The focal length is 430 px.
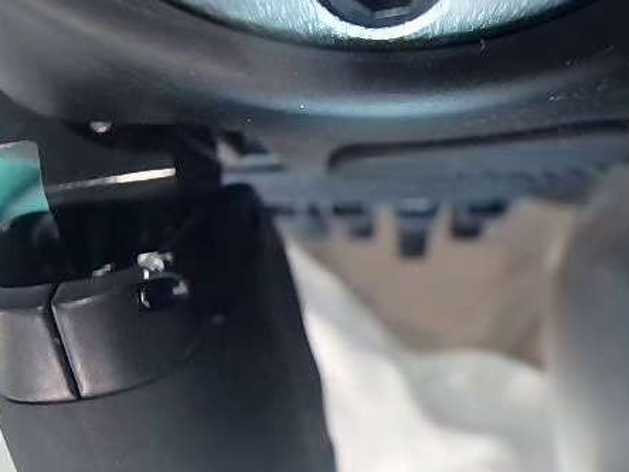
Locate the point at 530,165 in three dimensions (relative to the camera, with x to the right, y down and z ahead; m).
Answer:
(0.032, -0.010, 0.063)

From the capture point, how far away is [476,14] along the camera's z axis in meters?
0.046

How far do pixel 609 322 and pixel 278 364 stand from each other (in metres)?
0.143

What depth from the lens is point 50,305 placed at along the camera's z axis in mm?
50

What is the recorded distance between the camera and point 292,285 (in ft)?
0.232

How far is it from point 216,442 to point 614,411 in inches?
5.70

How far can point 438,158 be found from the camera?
6.5cm

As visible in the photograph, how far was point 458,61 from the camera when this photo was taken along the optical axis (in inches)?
1.98

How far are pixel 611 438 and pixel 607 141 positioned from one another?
0.125 metres

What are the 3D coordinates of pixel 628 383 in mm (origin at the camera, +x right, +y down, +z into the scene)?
(107, 50, 135)

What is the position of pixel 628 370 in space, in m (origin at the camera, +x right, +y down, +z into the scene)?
(0.107, 0.045, 0.135)

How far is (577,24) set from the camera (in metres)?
0.047

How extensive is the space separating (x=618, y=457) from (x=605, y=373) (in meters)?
0.028

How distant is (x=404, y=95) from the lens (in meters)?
0.053

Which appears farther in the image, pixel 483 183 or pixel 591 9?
pixel 483 183

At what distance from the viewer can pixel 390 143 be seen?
6.2 cm

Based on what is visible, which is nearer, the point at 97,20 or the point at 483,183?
the point at 97,20

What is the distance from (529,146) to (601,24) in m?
0.017

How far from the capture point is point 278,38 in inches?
1.92
